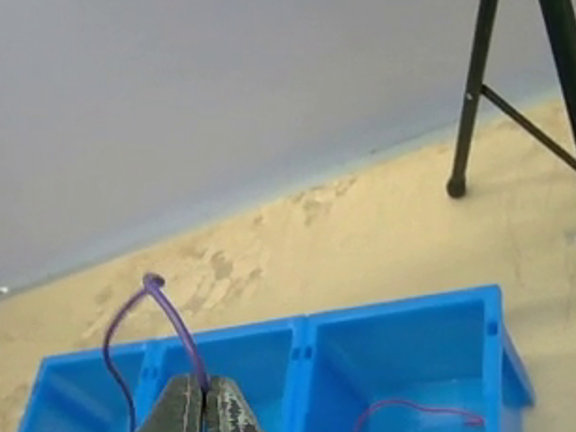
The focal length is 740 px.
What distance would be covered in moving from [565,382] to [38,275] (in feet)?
2.416

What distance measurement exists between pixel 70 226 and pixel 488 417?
0.668 m

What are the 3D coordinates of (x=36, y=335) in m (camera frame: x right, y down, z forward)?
(-0.337, 0.158, 0.952)

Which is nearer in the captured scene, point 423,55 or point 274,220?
point 423,55

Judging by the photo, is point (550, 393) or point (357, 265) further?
point (357, 265)

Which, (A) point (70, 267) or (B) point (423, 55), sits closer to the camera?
(B) point (423, 55)

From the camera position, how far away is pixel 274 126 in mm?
864

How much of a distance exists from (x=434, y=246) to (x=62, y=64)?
439 millimetres

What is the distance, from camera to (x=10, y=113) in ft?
2.798

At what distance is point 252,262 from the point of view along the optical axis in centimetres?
84.0

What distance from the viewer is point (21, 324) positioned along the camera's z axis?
986mm

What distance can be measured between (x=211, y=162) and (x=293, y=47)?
18.1 cm

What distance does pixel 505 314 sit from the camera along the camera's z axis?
0.651 metres

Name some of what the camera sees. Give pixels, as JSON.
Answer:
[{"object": "thin purple wire", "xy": [169, 316]}]

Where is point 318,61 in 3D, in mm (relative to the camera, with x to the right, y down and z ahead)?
(29, -160, 805)

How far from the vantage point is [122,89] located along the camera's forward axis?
0.830 meters

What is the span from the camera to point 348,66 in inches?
31.89

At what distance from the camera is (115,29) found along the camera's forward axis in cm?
77.9
